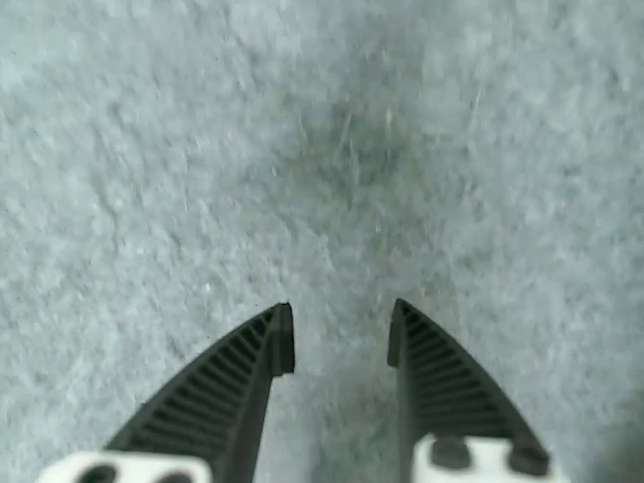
[request] Camera distance of the point at (332, 364), in inches?
[reply] approximately 8.7 inches
[request] What's the spatial distance between the point at (615, 206) and the point at (61, 77), in inches?
[reply] approximately 10.7 inches
[request] Can you estimate how far the point at (75, 439) is from the point at (332, 364), in inches?
[reply] approximately 5.1 inches
